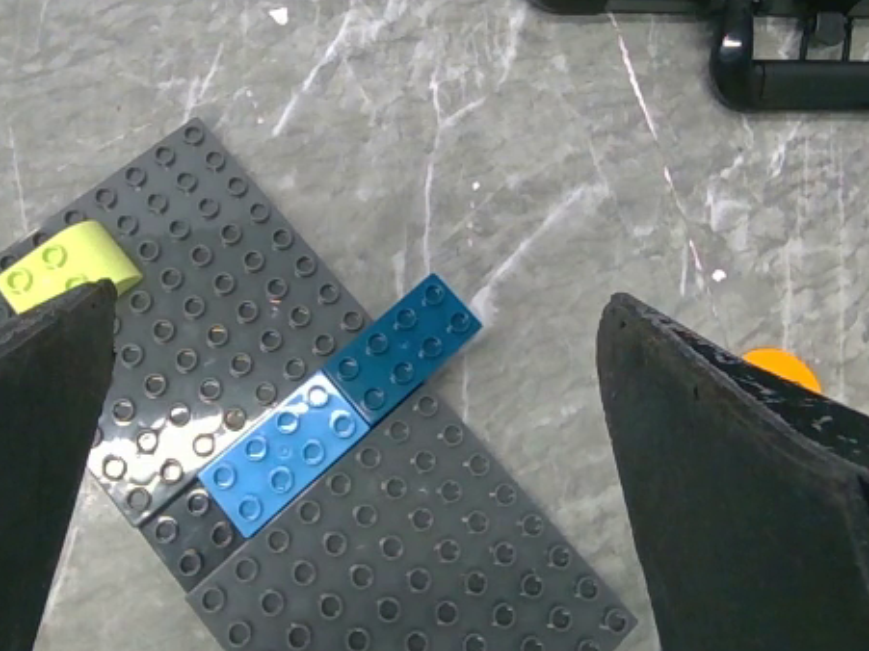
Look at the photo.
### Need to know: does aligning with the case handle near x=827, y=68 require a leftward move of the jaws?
no

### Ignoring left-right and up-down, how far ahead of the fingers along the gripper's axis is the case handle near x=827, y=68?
249 millimetres

